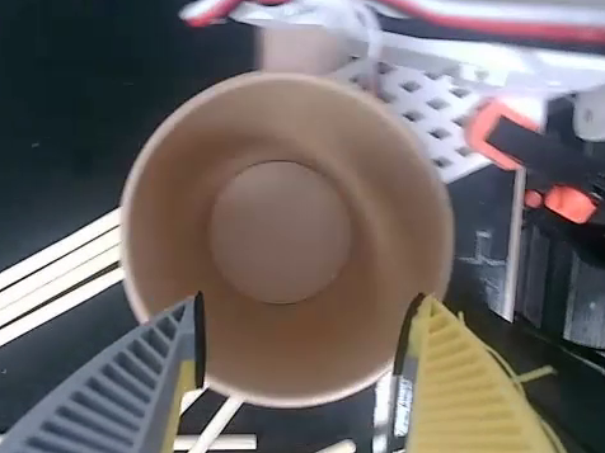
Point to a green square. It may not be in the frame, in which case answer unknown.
unknown

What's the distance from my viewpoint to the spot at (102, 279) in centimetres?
22.4

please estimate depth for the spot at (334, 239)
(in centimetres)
22.4

